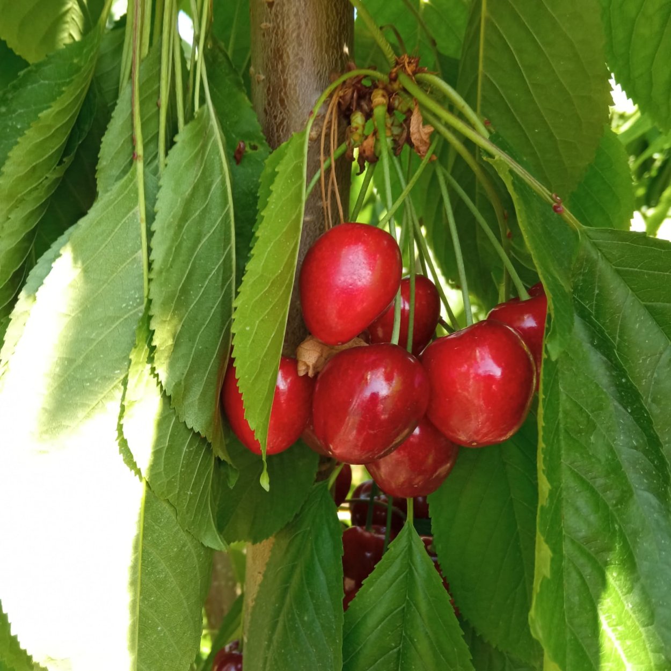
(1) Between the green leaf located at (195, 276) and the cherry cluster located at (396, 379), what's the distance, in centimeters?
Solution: approx 4.6 cm
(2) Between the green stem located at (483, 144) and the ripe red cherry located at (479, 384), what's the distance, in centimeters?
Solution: approx 4.8 cm
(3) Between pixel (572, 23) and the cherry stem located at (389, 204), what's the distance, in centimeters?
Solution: approx 7.1 cm
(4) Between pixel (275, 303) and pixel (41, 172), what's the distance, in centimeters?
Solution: approx 7.0 cm
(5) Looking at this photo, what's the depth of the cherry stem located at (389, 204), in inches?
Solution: Depth: 9.9 in.
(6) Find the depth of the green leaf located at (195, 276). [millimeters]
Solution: Roughly 238 mm.
